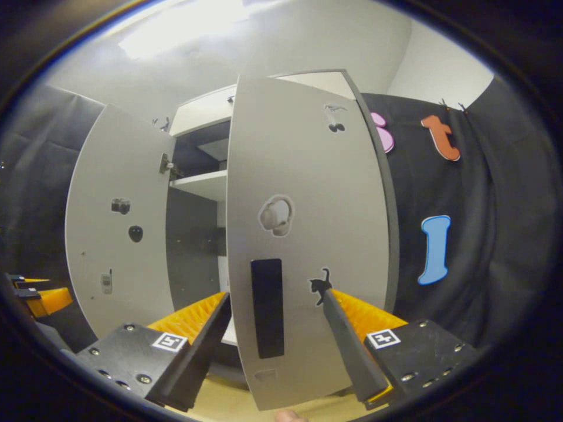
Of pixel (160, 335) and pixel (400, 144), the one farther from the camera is pixel (400, 144).
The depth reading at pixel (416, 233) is 0.606m.
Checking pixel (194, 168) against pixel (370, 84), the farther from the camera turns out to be pixel (370, 84).
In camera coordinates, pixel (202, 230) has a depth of 0.576m.
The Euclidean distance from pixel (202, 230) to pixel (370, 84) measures 2.116m.
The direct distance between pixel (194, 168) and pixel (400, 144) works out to 0.787m.
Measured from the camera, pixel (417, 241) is 0.604m away.
